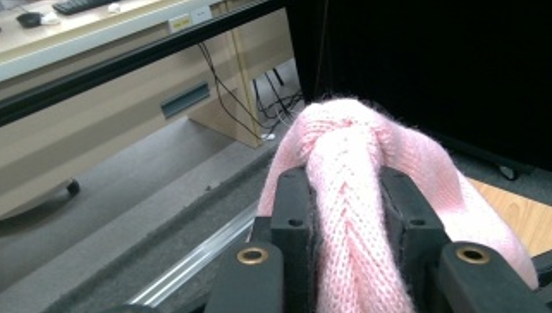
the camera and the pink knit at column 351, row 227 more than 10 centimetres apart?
no
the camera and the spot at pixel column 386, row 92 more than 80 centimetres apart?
yes
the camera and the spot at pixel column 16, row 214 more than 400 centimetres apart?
no
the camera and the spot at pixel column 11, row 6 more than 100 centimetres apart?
yes
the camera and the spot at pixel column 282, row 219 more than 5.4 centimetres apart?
yes
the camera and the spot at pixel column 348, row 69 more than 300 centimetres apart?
no
